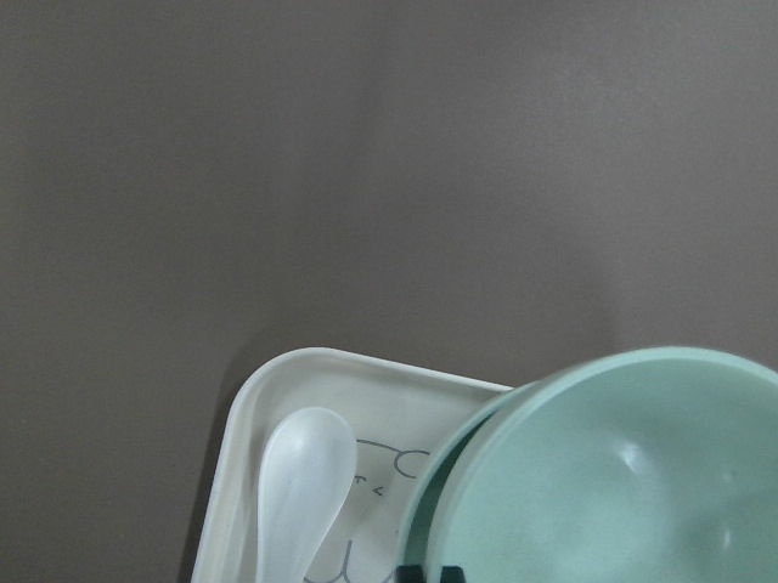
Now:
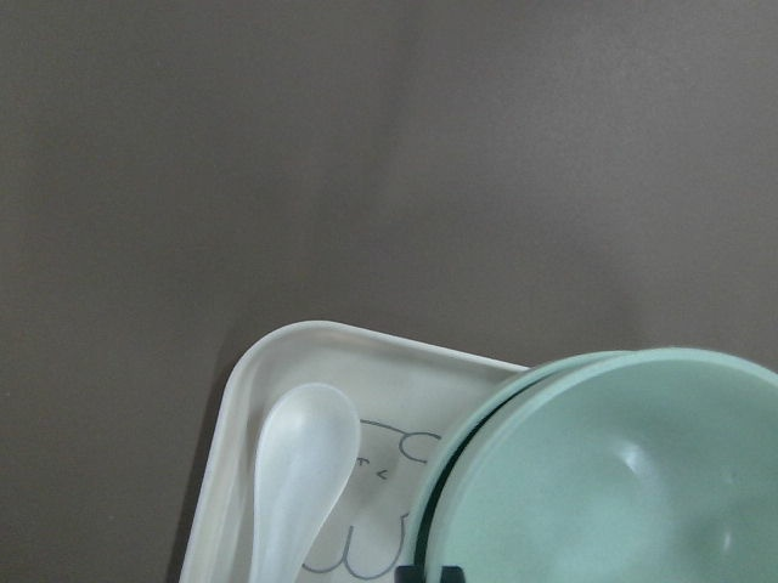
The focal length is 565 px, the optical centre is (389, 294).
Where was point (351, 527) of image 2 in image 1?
[350, 542]
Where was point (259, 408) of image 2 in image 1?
[261, 433]
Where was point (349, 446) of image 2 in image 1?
[347, 465]
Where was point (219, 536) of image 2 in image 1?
[225, 553]
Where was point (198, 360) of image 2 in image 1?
[203, 386]
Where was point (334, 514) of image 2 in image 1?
[334, 530]
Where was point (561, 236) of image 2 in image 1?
[541, 263]
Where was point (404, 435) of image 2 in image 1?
[398, 453]
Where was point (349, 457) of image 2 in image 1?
[347, 475]
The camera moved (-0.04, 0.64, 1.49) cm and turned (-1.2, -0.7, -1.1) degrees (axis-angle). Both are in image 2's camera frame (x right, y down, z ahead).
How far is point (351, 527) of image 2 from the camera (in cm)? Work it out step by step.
Same point in image 1: (350, 542)
Lens distortion: small
With the camera's turn undone = (350, 542) rotated by (1.2, 0.7, 1.1) degrees = (353, 527)
Disparity in x = 353 - 351 = 2 px, too small to triangulate
Estimated depth ≈ 22.4 cm
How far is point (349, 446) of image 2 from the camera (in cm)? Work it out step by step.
Same point in image 1: (347, 465)
Lens distortion: small
With the camera's turn undone = (347, 465) rotated by (1.2, 0.7, 1.1) degrees = (351, 451)
Disparity in y = 451 - 446 = 5 px, too small to triangulate
Estimated depth ≈ 20.7 cm
